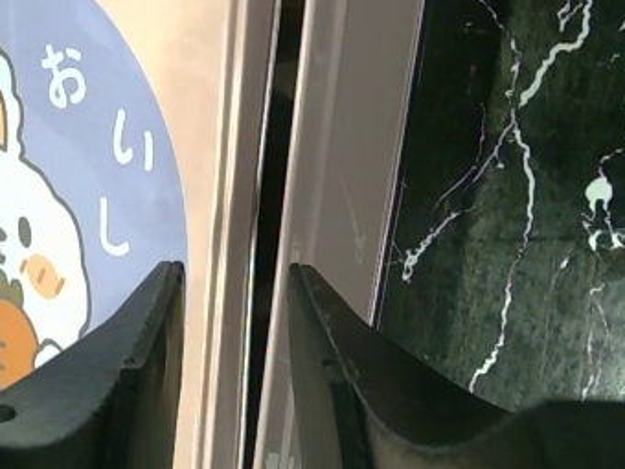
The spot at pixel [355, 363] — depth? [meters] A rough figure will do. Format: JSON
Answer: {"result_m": 0.09}
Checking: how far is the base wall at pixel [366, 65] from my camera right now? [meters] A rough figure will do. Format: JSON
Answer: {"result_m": 0.17}
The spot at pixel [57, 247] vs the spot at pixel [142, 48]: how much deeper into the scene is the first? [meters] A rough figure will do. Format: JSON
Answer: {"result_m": 0.04}
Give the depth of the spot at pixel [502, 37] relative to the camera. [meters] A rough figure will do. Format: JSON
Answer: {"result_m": 0.18}
